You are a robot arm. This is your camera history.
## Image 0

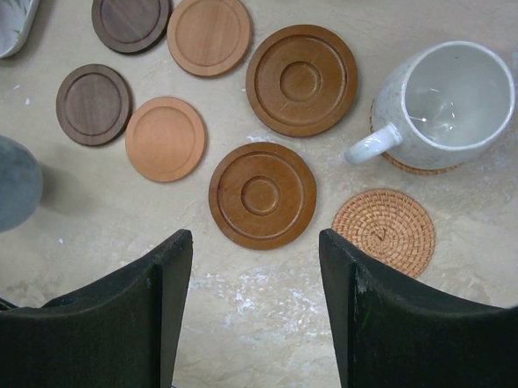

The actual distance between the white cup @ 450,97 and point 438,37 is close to 2.7 in.
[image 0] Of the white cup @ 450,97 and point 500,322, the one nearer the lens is point 500,322.
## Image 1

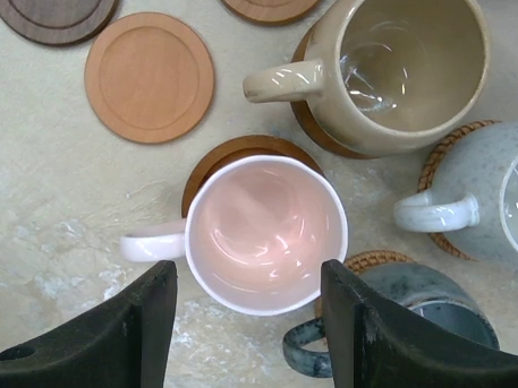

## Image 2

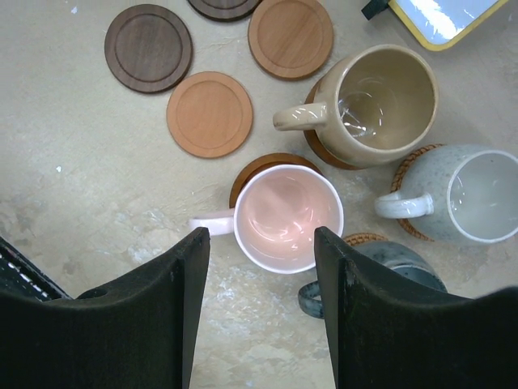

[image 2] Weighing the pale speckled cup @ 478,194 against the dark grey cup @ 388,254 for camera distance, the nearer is the dark grey cup.
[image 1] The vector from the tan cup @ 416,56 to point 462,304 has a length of 6.3 in.
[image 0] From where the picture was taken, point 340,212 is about 13.6 in away.
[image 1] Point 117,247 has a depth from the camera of 12.9 in.
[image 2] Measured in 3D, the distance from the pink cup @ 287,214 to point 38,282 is 11.0 in.
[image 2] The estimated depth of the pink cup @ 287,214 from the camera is 13.3 in.
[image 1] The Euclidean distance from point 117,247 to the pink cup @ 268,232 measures 4.4 in.
